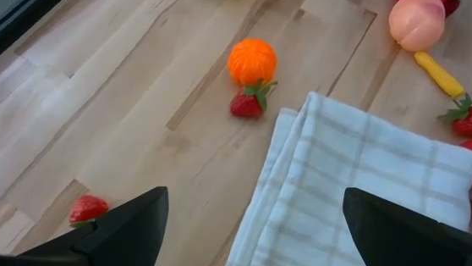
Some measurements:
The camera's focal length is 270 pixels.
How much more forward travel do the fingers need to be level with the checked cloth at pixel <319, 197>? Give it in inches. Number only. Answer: 4.5
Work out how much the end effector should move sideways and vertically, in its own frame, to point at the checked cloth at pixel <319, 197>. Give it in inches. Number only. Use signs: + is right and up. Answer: (2.6, -2.5)
